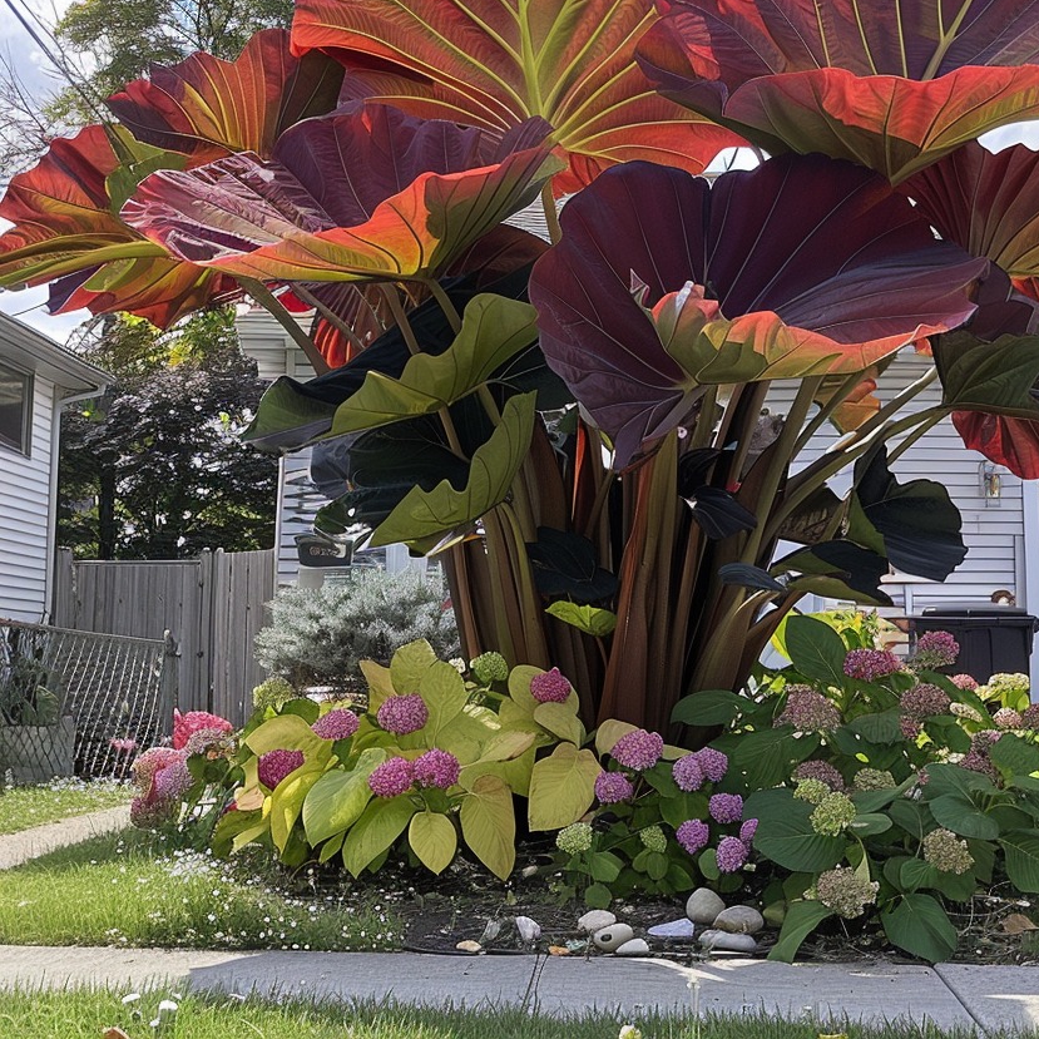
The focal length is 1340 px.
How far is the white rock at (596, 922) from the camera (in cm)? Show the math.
Edges: (578, 930), (611, 912)
Real span ≈ 9.5 cm
Apparent span = √((611 − 578)² + (930 − 912)²) = 38 px
Depth = focal length × real span / apparent span = 1340 × 9.5 / 38 = 335.0 cm
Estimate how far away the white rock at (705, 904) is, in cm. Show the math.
Edges: (715, 892), (692, 921)
Real span ≈ 9.7 cm
Apparent span = √((715 − 692)² + (921 − 892)²) = 37 px
Depth = focal length × real span / apparent span = 1340 × 9.7 / 37 = 351.3 cm
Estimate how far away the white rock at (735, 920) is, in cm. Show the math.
Edges: (715, 918), (764, 926)
Real span ≈ 12.4 cm
Apparent span = √((764 − 715)² + (926 − 918)²) = 50 px
Depth = focal length × real span / apparent span = 1340 × 12.4 / 50 = 332.3 cm
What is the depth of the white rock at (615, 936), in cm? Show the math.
Edges: (595, 948), (628, 925)
Real span ≈ 9.7 cm
Apparent span = √((628 − 595)² + (948 − 925)²) = 40 px
Depth = focal length × real span / apparent span = 1340 × 9.7 / 40 = 324.9 cm
